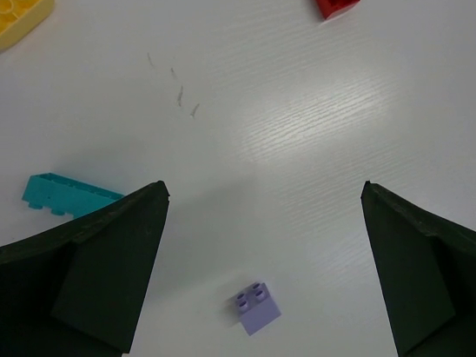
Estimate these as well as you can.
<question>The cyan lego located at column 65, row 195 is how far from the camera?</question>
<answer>~9.9 inches</answer>
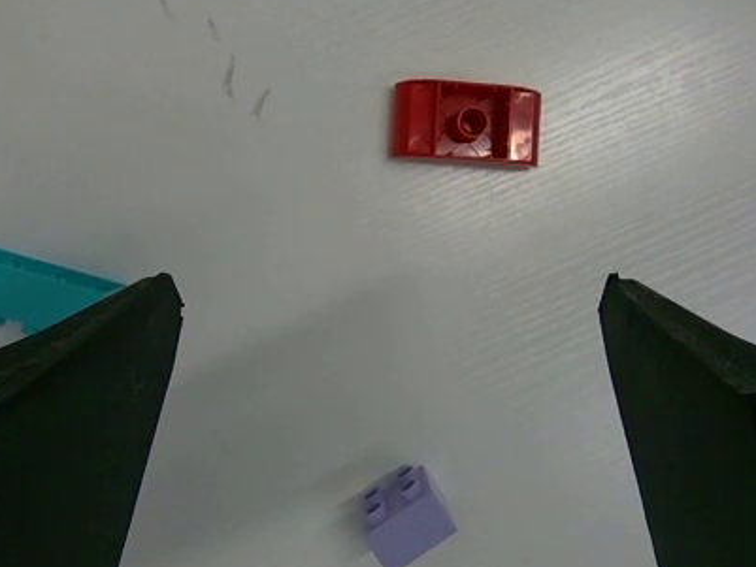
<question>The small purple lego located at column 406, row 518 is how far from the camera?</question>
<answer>~11.2 inches</answer>
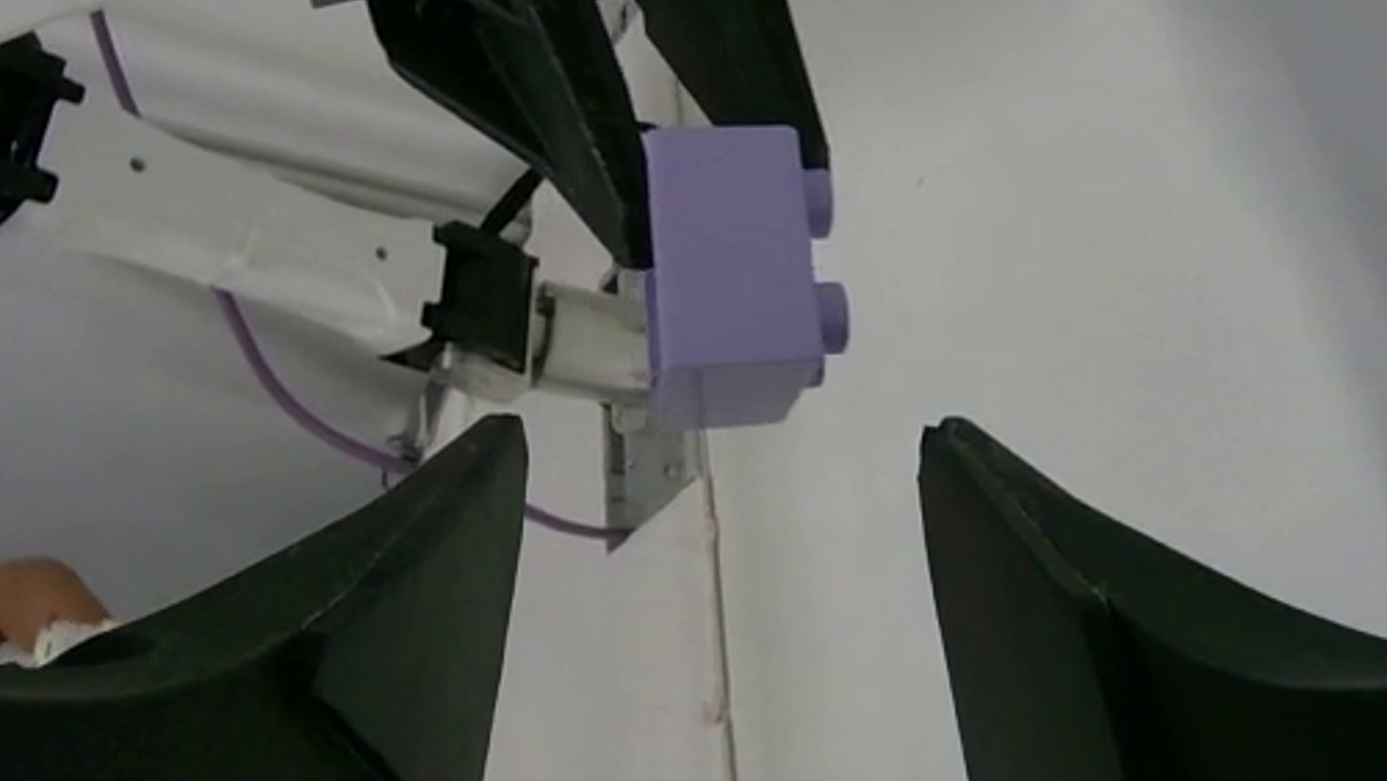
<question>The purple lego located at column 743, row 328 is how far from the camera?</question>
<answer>~5.1 inches</answer>
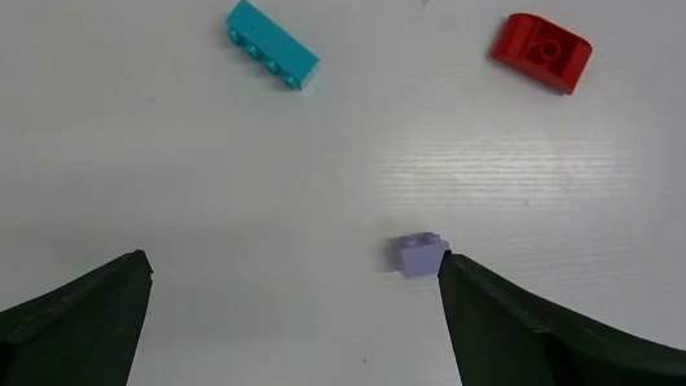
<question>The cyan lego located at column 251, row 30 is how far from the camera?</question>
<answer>~12.8 inches</answer>
